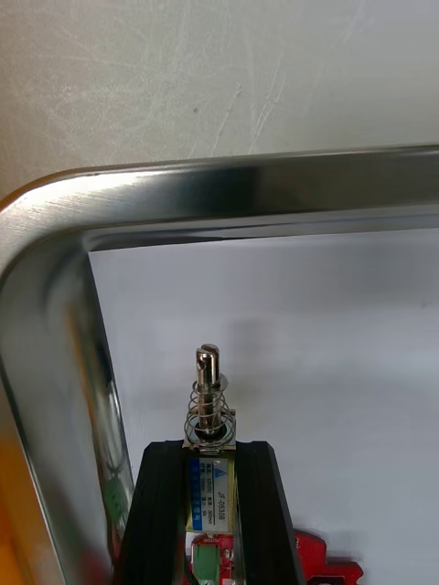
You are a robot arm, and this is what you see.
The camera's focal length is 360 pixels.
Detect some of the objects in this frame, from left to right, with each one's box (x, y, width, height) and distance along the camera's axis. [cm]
- stainless steel tray: [0, 147, 439, 436], 10.6 cm
- red plastic part: [294, 531, 69, 54], 14.4 cm

